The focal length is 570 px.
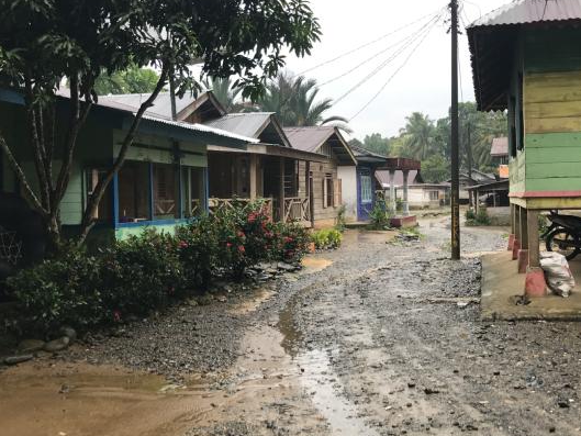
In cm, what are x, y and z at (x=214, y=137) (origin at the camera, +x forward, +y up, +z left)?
(1292, 180, 168)

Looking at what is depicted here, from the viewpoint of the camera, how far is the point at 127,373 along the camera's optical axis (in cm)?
606

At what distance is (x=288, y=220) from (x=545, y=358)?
11106 mm

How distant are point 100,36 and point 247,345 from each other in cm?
422

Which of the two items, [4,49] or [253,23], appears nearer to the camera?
[4,49]

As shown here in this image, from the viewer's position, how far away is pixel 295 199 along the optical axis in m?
22.2

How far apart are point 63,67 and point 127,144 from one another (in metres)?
1.90

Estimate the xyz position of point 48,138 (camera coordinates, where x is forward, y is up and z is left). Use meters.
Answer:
(9.89, 1.33, 4.02)

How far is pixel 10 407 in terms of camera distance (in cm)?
507

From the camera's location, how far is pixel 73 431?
4.52 m

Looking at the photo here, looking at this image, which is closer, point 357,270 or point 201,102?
point 357,270

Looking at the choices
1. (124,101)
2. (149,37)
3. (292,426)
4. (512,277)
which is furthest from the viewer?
(124,101)

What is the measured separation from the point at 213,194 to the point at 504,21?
1543 cm

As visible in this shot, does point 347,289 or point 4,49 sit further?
point 347,289

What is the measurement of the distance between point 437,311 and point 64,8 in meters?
6.61

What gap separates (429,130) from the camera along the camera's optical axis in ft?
248

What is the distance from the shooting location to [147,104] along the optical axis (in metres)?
8.67

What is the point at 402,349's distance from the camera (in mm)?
6494

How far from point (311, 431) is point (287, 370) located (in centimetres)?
176

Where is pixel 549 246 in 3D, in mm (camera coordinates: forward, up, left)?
(12461, -639, -5786)

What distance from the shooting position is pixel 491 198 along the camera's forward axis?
1527 inches

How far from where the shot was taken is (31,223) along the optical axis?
9184 millimetres

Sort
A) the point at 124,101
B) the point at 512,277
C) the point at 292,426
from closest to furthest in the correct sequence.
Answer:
the point at 292,426, the point at 512,277, the point at 124,101
